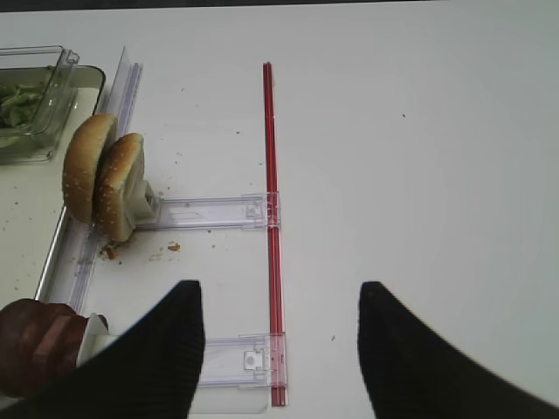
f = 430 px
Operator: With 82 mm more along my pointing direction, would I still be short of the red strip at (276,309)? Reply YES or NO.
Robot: YES
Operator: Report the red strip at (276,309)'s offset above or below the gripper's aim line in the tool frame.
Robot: 133 mm down
